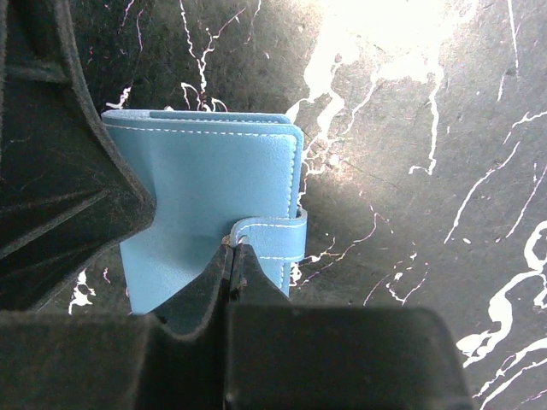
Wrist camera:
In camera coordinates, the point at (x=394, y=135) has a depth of 15.8 cm.
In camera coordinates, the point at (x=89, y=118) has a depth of 9.1 cm.
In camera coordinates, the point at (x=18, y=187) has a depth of 8.8 cm.
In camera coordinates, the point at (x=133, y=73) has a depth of 14.2 cm.
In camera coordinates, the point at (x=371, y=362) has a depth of 3.1 cm.
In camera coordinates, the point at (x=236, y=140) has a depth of 13.6 cm.
